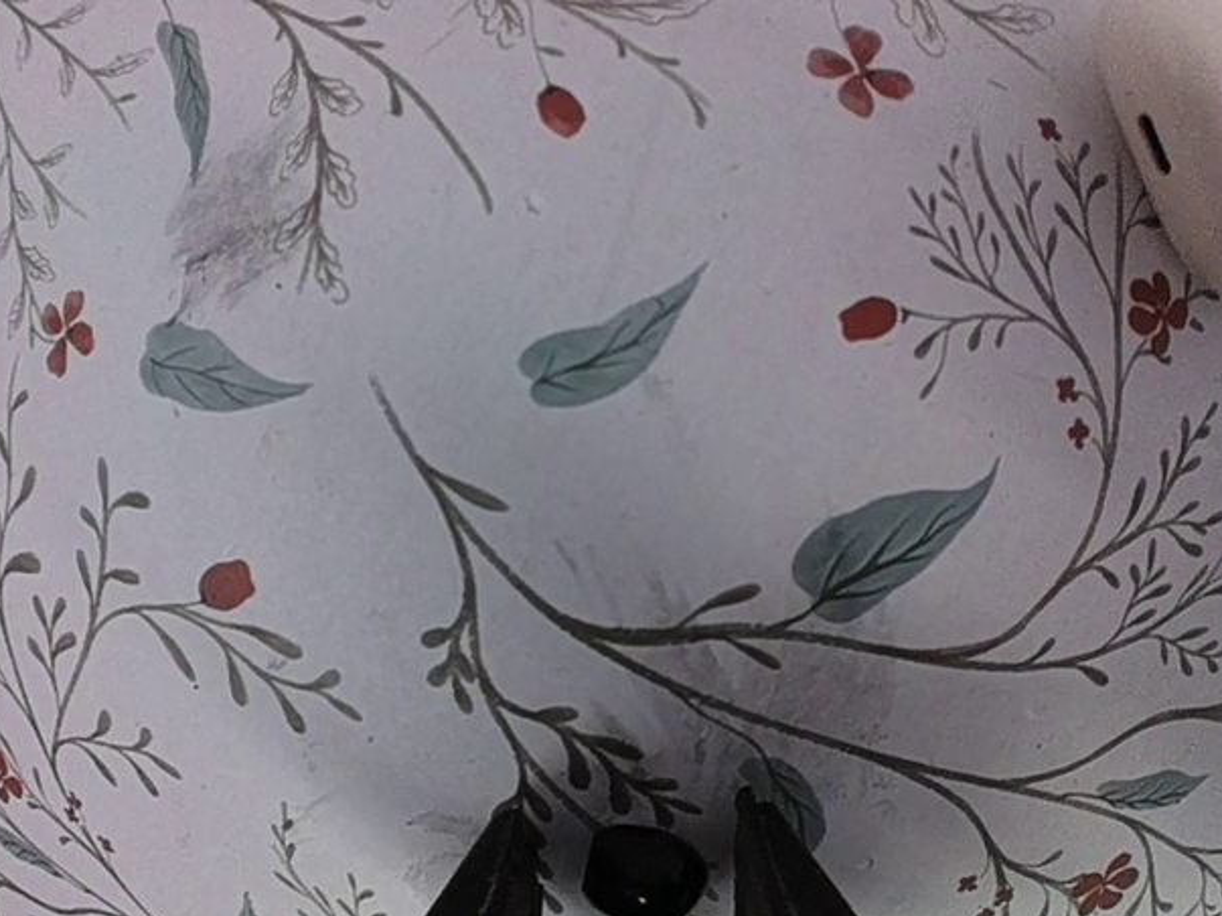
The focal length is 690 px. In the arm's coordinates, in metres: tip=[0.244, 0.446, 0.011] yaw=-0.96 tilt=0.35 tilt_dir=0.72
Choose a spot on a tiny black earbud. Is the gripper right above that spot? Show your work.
Tiny black earbud: pixel (643, 882)
Going straight down, the gripper lands at: (633, 836)
Gap right in the image ≈ 0.002 m
Gap up in the image ≈ -0.006 m
Image right, in the arm's axes = (cos(yaw), sin(yaw)) = (cos(-0.96), sin(-0.96)) = (0.574, -0.819)
Image up, in the arm's axes = (-sin(yaw), cos(yaw)) = (0.819, 0.574)
Move = gap right · image right + gap up · image up = 0.002 · (0.574, -0.819) + (-0.006) · (0.819, 0.574) = (-0.004, -0.005) m
New position = tip + move = (0.244, 0.446) + (-0.004, -0.005) = (0.240, 0.441) m
Distance to move = √((-0.004)² + (-0.005)²) = 0.006 m
Lined up (within 0.02 m)? 0.006 < 0.02, so yes
